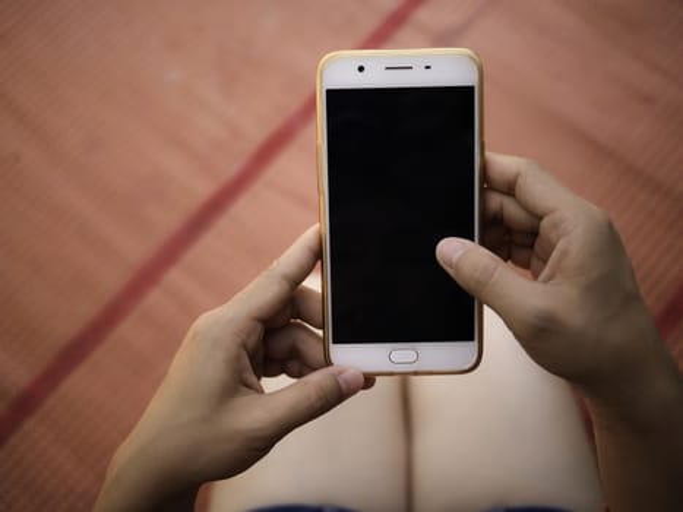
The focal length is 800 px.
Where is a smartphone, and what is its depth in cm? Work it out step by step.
Location: (397, 206)
Edges: (397, 51), (397, 370)
Span in the image = 370 - 51 = 319 px
Actual span ≈ 15.1 cm
Depth = focal length × actual span / span in the image = 800 × 15.1 / 319 = 37.9 cm
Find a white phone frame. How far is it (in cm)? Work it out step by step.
Location: (397, 78)
Edges: (394, 51), (402, 373)
Span in the image = √((402 - 394)² + (373 - 51)²) = 322 px
Actual span ≈ 15.0 cm
Depth = focal length × actual span / span in the image = 800 × 15.0 / 322 = 37.3 cm
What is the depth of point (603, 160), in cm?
50.7
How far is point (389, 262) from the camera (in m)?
0.383
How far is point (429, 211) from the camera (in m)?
0.379
